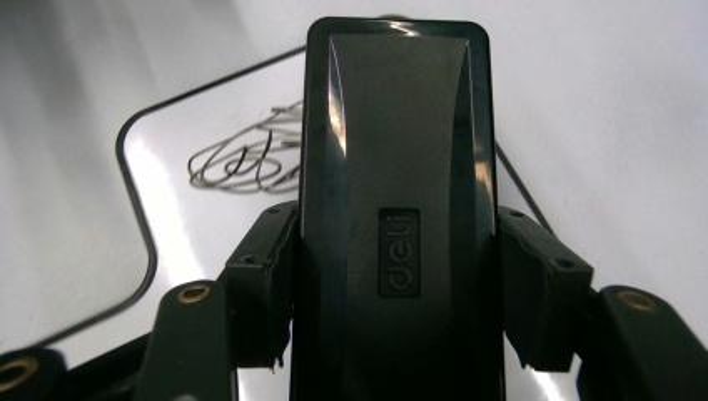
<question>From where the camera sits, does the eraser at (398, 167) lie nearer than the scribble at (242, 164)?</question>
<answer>Yes</answer>
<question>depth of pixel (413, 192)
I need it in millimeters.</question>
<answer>Approximately 77 mm.</answer>
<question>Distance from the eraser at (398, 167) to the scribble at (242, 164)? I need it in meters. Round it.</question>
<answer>They're about 0.11 m apart.</answer>
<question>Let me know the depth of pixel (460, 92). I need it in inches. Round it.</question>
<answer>Its depth is about 3 in.</answer>
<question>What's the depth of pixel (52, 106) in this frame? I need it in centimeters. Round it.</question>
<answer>It's 18 cm away.</answer>
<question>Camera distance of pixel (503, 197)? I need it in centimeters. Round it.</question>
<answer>Maybe 17 cm.</answer>
